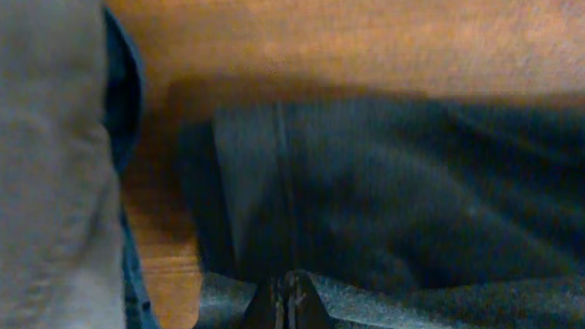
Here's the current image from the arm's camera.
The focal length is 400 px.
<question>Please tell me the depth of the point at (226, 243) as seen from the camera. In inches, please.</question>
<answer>6.3 inches.</answer>
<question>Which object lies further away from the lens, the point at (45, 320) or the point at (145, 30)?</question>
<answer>The point at (145, 30).</answer>
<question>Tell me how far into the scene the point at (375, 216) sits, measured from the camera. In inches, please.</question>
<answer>6.1 inches.</answer>
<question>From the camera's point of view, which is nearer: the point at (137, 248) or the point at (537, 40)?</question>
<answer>The point at (537, 40).</answer>
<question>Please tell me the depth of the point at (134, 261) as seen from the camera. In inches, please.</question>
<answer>6.5 inches.</answer>
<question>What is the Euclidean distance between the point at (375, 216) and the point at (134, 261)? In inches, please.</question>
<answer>3.9 inches.</answer>
